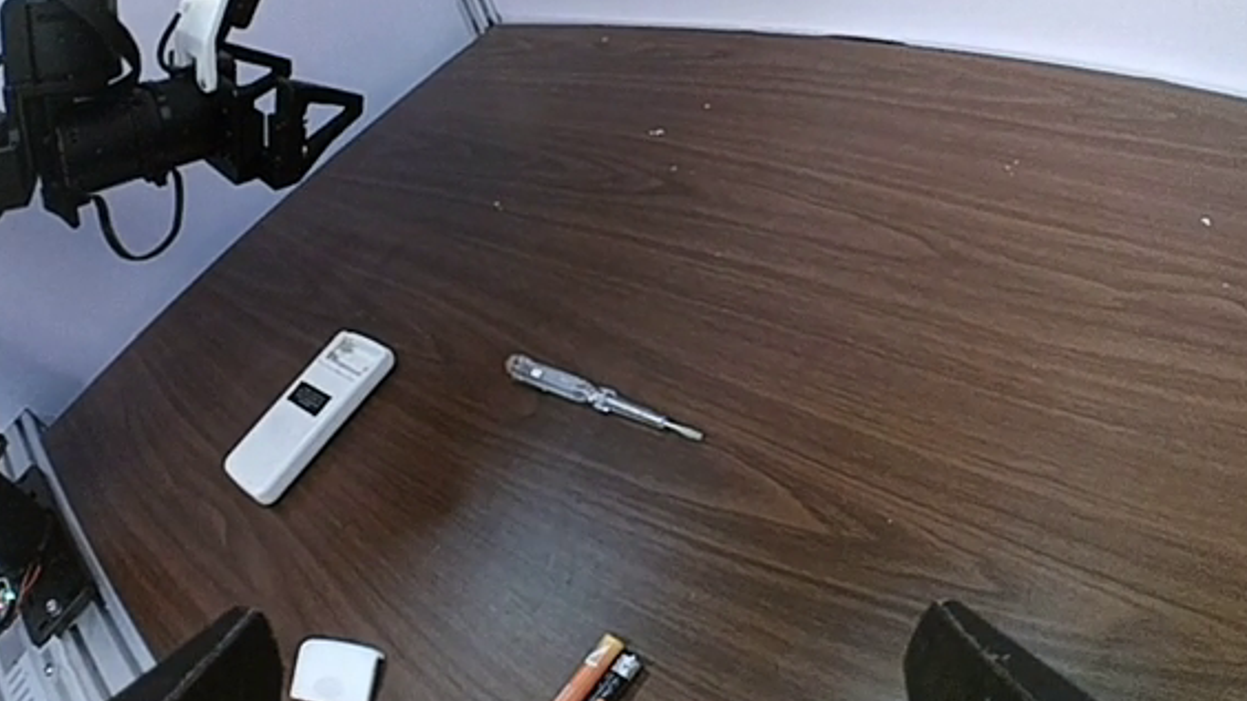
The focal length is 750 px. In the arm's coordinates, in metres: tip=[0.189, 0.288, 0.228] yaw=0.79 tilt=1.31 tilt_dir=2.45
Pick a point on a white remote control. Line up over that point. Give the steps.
White remote control: pixel (310, 416)
Going straight down, the gripper lands: below the image
Gap right in the image ≈ -0.254 m
Gap up in the image ≈ 0.251 m
Image right, in the arm's axes = (cos(yaw), sin(yaw)) = (cos(0.79), sin(0.79)) = (0.704, 0.710)
Image up, in the arm's axes = (-sin(yaw), cos(yaw)) = (-0.710, 0.704)
Move = gap right × image right + gap up × image up = -0.254 × (0.704, 0.710) + 0.251 × (-0.710, 0.704) = (-0.357, -0.004) m
New position = tip + move = (0.189, 0.288) + (-0.357, -0.004) = (-0.168, 0.284) m
Distance to move = √((-0.357)² + (-0.004)²) = 0.357 m
Lined up to begin with (within 0.02 m)? 0.357 ≥ 0.02, so no
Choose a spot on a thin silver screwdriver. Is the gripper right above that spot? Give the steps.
Thin silver screwdriver: pixel (602, 396)
Going straight down, the gripper lands: below the image
Gap right in the image ≈ -0.065 m
Gap up in the image ≈ 0.234 m
Image right, in the arm's axes = (cos(yaw), sin(yaw)) = (cos(0.79), sin(0.79)) = (0.704, 0.710)
Image up, in the arm's axes = (-sin(yaw), cos(yaw)) = (-0.710, 0.704)
Move = gap right × image right + gap up × image up = -0.065 × (0.704, 0.710) + 0.234 × (-0.710, 0.704) = (-0.212, 0.119) m
New position = tip + move = (0.189, 0.288) + (-0.212, 0.119) = (-0.023, 0.407) m
Distance to move = √((-0.212)² + 0.119²) = 0.243 m
Lined up (within 0.02 m)? 0.243 ≥ 0.02, so no
